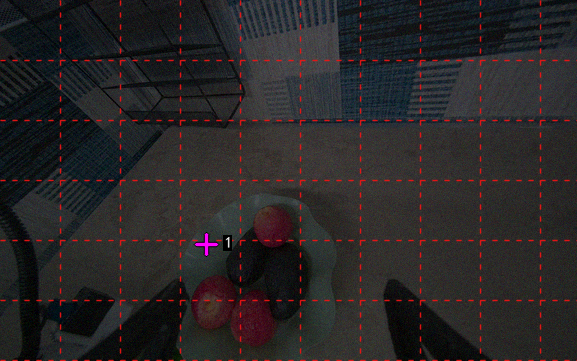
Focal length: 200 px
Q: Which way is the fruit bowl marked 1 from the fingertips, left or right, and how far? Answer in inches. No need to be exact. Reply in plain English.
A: Relative to the jaws, the side-to-side position of the fruit bowl marked 1 is 5 in left.
